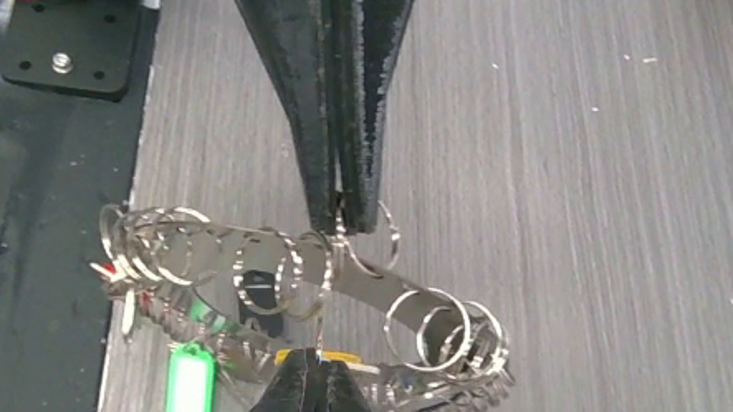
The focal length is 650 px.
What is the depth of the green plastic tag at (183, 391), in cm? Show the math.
Real size ~ 2.3 cm
Endpoints: (166, 390), (216, 393)
Size in pixels = sqrt((216 - 166)**2 + (393 - 390)**2) = 50 px
Depth = focal length * real size / size in pixels = 650 * 2.3 / 50 = 29.9 cm
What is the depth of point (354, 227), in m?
0.153
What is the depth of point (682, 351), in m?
0.379
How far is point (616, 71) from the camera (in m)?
0.439
